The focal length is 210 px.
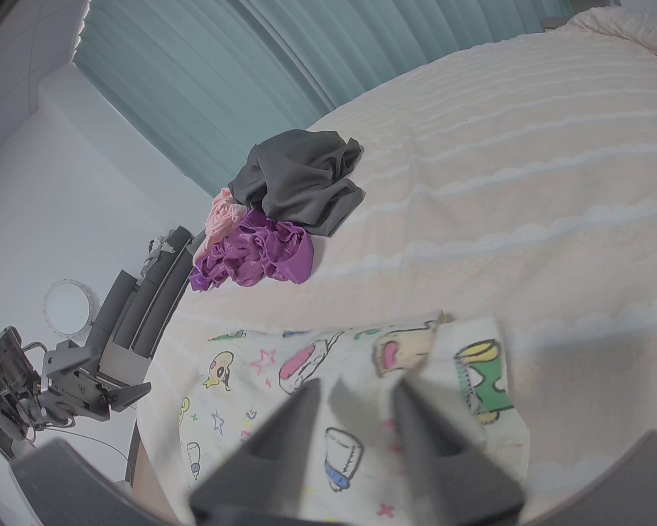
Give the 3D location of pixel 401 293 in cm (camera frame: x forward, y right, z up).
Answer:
(16.1, 5.8, -2.4)

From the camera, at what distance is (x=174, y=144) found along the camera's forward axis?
1653mm

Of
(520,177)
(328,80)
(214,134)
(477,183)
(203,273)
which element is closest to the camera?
(520,177)

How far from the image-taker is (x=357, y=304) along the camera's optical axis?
0.184m

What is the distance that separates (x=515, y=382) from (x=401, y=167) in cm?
27.3

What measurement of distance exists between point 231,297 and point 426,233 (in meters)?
0.328

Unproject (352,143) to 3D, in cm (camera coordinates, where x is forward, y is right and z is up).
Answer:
(37.6, 4.1, 22.7)

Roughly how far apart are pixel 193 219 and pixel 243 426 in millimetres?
2358

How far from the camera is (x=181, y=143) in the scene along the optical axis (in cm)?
164.1

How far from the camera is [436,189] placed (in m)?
0.201

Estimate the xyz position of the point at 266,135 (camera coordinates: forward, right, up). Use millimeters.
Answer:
(1457, -478, 948)

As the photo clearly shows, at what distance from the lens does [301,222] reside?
280mm

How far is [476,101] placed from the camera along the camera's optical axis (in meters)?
0.260

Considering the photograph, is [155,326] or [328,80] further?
[155,326]

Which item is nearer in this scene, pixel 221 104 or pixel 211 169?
pixel 221 104

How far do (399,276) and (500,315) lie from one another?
84mm

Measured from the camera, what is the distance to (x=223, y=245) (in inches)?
16.01

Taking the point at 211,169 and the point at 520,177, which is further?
the point at 211,169

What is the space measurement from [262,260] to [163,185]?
2.260m

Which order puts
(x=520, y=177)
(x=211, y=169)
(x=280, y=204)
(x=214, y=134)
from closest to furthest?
(x=520, y=177), (x=280, y=204), (x=214, y=134), (x=211, y=169)

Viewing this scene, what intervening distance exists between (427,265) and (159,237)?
232.1cm

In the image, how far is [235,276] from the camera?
34.6 centimetres

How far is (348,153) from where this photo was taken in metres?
0.360
